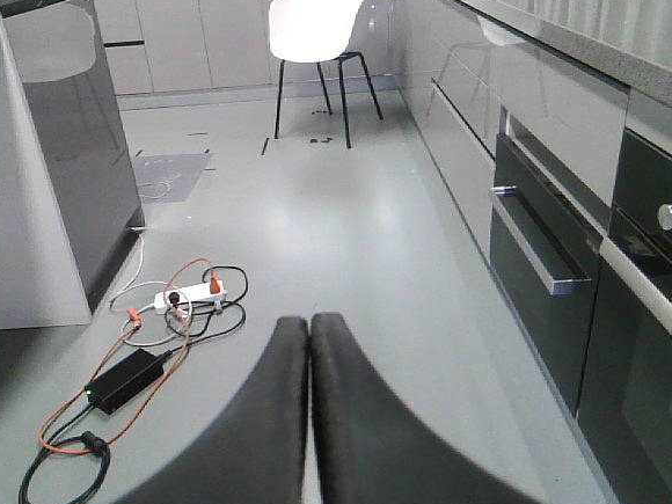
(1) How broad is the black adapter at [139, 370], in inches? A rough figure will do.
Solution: Around 4 in across.
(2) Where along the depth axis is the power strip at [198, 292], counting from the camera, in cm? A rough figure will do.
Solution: About 177 cm.
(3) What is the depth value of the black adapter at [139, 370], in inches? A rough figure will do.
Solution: 56 in or so.
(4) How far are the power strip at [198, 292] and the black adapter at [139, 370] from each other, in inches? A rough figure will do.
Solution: I'd say 15 in.
